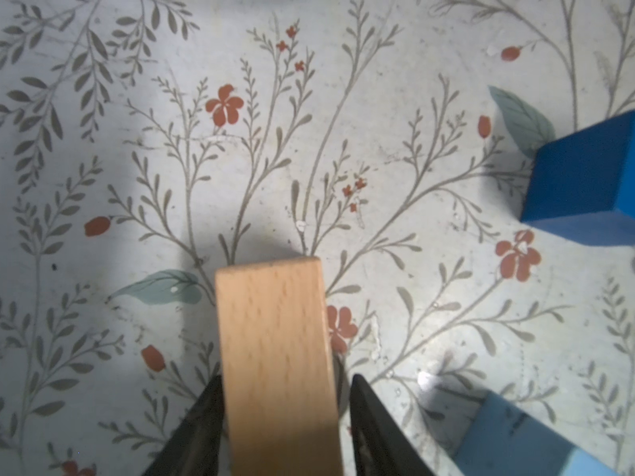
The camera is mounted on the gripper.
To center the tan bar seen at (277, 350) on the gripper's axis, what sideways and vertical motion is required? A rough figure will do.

Left: 0.00 m, up: 0.03 m.

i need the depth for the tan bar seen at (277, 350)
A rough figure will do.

0.07 m.

